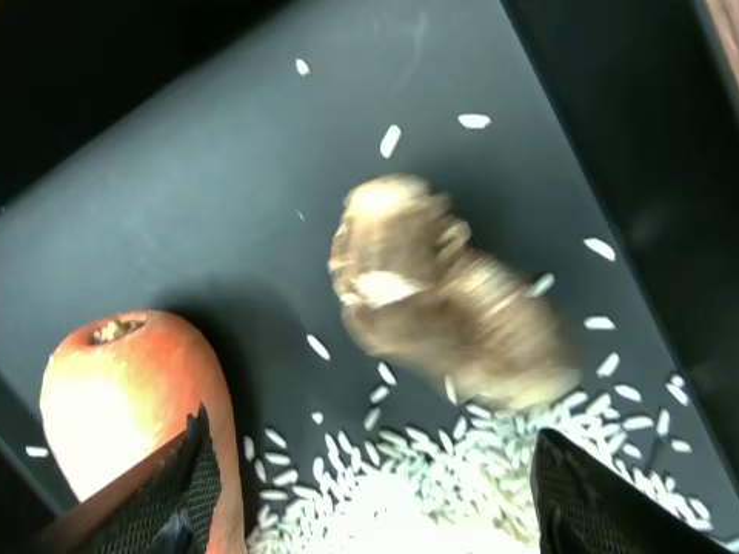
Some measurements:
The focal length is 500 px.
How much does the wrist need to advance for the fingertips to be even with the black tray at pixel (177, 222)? 3.9 cm
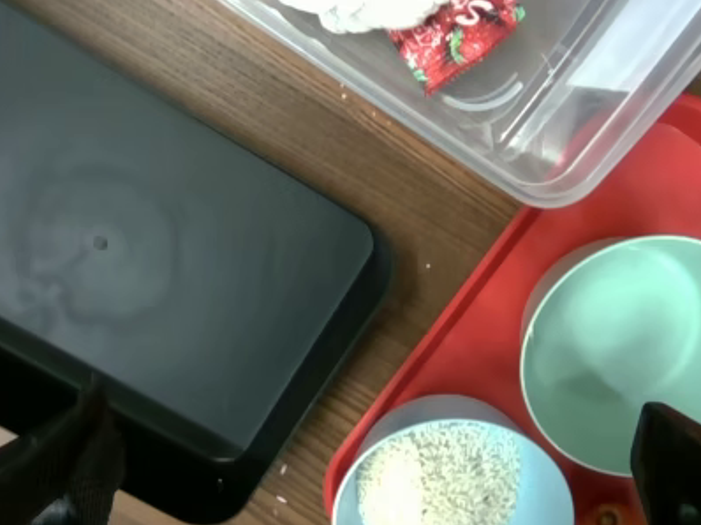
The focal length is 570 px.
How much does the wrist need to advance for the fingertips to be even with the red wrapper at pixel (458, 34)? 19.9 cm
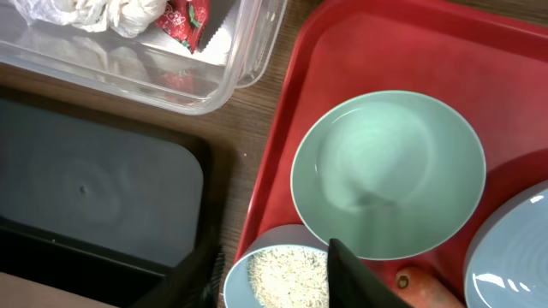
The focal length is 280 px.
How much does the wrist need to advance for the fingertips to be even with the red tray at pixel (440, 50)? 13.3 cm
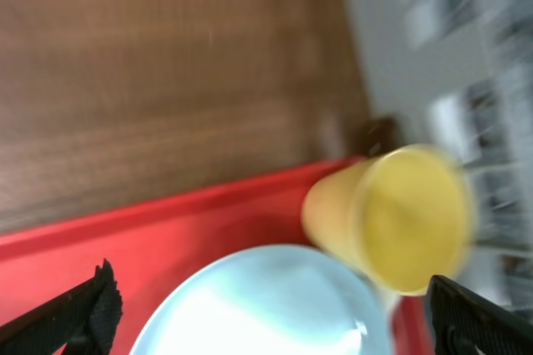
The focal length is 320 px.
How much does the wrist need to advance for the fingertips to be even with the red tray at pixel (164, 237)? 9.9 cm
